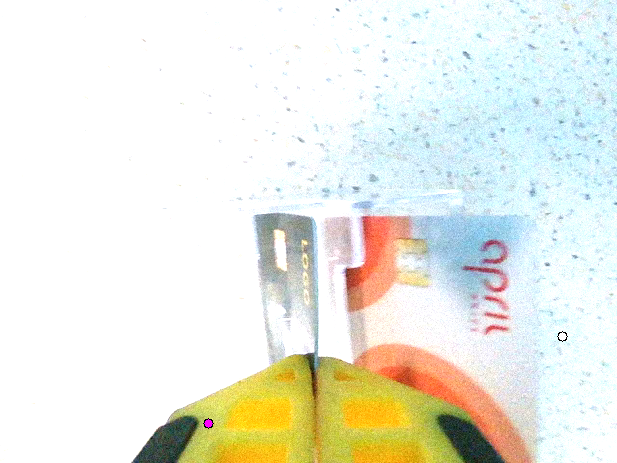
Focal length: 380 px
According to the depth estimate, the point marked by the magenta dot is 6 cm from the camera.
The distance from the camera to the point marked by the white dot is 19 cm.
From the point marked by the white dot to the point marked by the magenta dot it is 19 cm.
